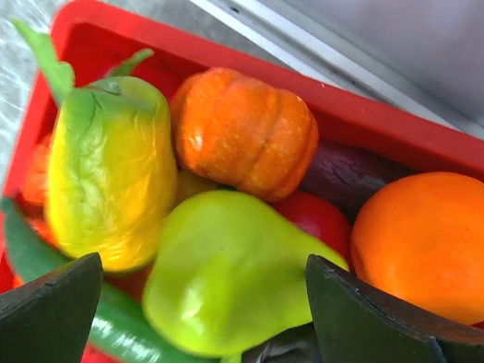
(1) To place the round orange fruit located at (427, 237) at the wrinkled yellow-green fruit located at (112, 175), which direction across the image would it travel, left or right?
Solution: left
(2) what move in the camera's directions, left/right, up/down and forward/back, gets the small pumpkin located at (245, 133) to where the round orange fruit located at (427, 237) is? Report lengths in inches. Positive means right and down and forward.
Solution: [3.1, 1.8, -0.3]
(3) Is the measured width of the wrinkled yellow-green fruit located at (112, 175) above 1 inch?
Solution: yes
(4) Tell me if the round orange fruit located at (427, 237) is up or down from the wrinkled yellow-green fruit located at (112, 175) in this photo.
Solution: down
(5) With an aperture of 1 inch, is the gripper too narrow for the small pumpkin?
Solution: yes
